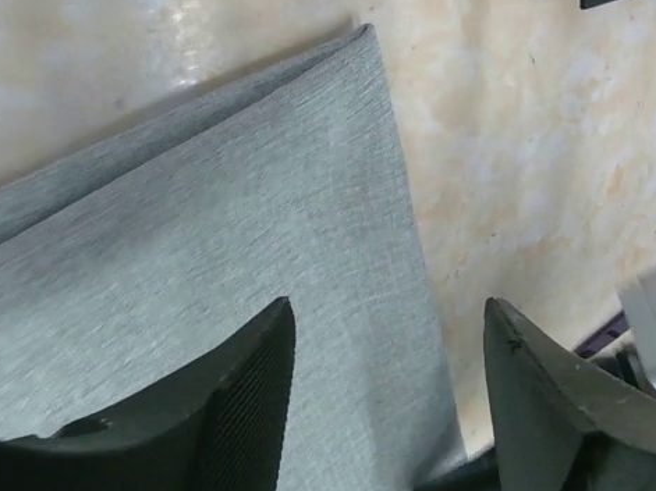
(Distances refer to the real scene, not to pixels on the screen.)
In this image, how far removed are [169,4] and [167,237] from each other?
0.068 m

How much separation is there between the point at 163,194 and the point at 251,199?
0.097ft

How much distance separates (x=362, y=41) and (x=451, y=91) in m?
0.051

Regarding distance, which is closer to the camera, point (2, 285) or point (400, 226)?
point (2, 285)

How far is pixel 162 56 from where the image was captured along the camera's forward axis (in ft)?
0.561

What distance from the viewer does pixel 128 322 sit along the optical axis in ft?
0.634

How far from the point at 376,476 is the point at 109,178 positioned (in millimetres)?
201

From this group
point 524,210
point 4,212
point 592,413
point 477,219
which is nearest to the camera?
point 592,413

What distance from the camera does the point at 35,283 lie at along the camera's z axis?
0.173 metres

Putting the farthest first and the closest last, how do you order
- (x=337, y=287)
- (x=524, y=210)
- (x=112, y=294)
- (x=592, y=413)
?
(x=524, y=210) > (x=337, y=287) > (x=112, y=294) > (x=592, y=413)

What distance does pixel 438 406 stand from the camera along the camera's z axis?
310mm

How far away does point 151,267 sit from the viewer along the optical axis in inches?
7.54

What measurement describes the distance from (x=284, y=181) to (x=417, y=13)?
0.079 metres

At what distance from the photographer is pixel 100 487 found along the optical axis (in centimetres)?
5.3

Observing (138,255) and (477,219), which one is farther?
(477,219)

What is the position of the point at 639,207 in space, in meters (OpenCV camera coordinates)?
(0.206, -0.025, 0.377)

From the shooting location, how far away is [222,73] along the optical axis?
183 millimetres

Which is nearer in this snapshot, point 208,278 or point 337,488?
point 208,278

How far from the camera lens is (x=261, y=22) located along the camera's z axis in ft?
0.603

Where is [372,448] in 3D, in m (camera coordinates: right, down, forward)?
(0.022, 0.097, 0.288)

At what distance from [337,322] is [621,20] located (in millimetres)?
214

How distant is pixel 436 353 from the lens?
29.3cm

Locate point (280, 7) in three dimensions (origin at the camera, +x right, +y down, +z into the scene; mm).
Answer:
(-14, -73, 186)
